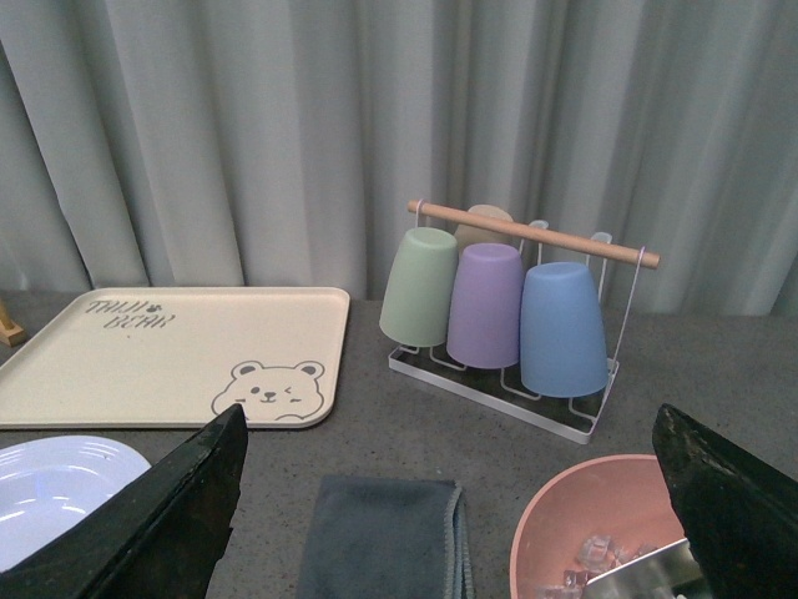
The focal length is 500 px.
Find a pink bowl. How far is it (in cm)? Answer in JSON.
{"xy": [599, 530], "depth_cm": 34.0}
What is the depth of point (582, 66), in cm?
58.4
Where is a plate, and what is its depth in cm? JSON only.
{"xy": [50, 493], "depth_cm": 41.3}
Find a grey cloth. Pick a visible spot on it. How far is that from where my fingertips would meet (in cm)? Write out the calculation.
Where the fingertips would meet: at (438, 416), depth ≈ 10.0 cm
Grey cloth: at (380, 538), depth ≈ 37.6 cm
Ahead = object depth - fingertip depth = 37.6 - 10.0 = 27.6 cm
Right of the fingertips ≈ -2.2 cm
Down from the fingertips ≈ 15.5 cm
Distance = sqrt(ahead^2 + right^2 + down^2) = sqrt(27.6^2 + (-2.2)^2 + 15.5^2) = 31.7 cm
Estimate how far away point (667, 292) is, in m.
0.69
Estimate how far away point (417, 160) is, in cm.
62.5
